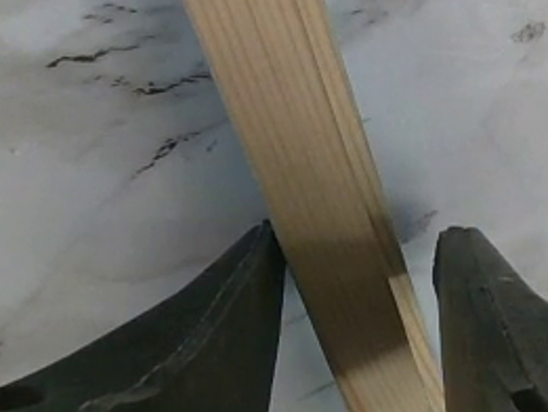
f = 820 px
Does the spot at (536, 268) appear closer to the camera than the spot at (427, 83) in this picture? no
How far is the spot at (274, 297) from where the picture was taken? 0.141 m
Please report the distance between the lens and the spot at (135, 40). 0.131 m
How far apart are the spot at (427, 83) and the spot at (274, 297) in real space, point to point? 0.046 m
